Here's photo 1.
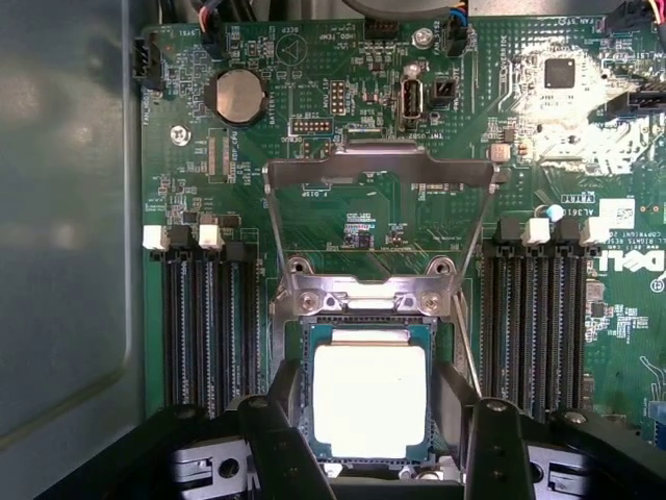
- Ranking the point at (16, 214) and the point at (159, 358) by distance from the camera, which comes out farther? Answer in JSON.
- {"estimate": "point at (159, 358)"}
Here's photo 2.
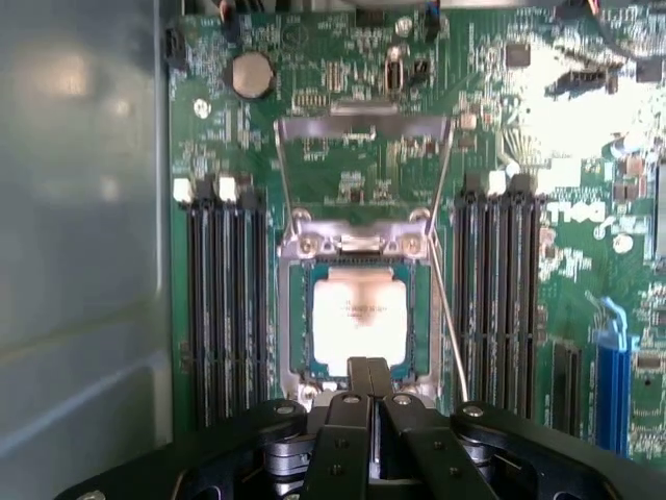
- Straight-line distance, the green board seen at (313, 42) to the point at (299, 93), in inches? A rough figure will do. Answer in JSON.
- {"estimate_in": 1}
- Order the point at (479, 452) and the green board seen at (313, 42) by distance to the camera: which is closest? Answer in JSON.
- {"estimate": "point at (479, 452)"}
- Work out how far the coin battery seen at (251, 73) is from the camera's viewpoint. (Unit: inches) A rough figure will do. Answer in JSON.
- {"estimate_in": 7}
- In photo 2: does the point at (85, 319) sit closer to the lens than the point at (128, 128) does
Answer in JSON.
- {"estimate": true}
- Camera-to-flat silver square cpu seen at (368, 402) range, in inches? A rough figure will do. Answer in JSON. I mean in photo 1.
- {"estimate_in": 6}
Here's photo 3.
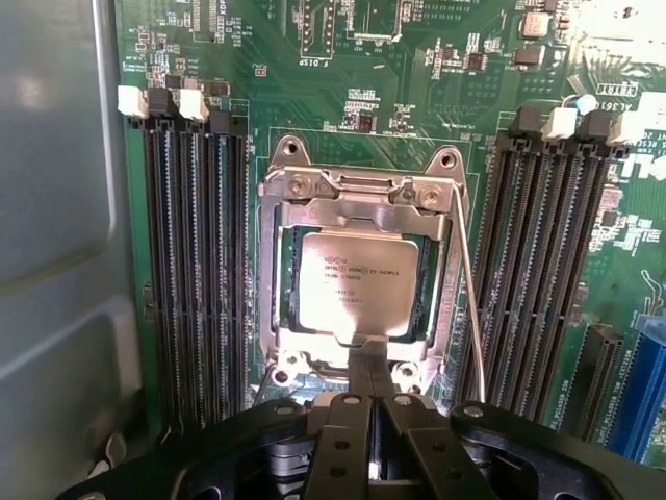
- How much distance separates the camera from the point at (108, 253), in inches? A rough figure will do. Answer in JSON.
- {"estimate_in": 6}
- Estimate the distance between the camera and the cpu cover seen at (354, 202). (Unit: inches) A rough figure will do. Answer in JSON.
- {"estimate_in": 6}
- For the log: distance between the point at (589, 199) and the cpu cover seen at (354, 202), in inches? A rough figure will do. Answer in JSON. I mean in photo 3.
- {"estimate_in": 3}
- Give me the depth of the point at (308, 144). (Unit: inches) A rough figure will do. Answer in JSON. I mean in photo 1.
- {"estimate_in": 6}
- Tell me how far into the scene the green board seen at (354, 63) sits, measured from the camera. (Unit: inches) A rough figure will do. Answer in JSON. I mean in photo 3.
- {"estimate_in": 5}
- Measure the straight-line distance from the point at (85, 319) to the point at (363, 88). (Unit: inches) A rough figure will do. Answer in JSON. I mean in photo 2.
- {"estimate_in": 6}
